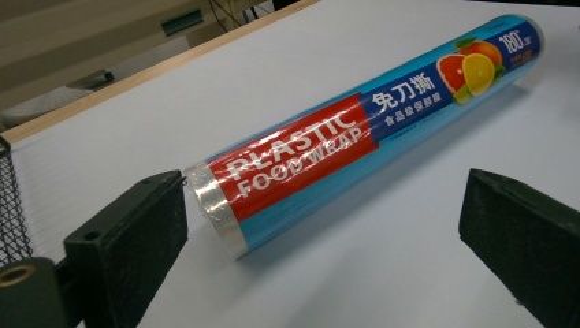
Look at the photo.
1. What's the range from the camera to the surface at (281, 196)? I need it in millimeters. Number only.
162
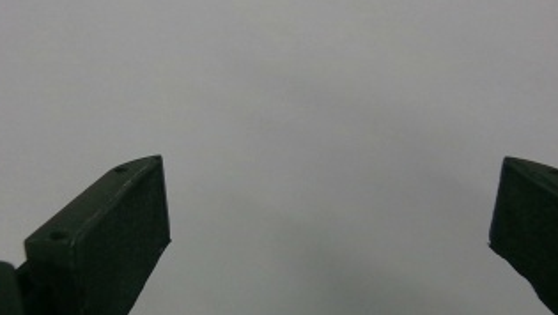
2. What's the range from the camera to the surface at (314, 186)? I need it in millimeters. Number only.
157
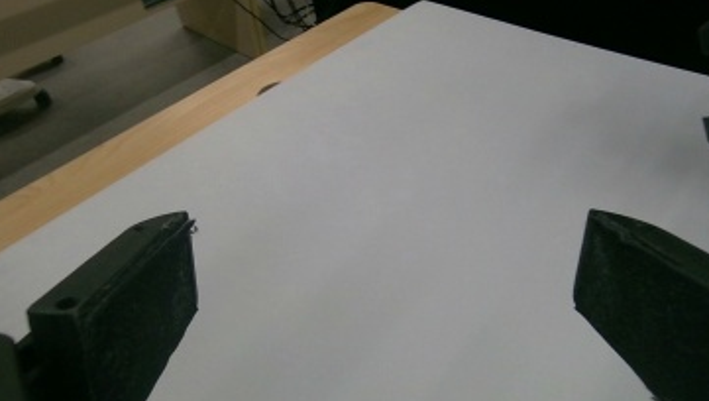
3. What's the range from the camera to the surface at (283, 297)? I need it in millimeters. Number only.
283
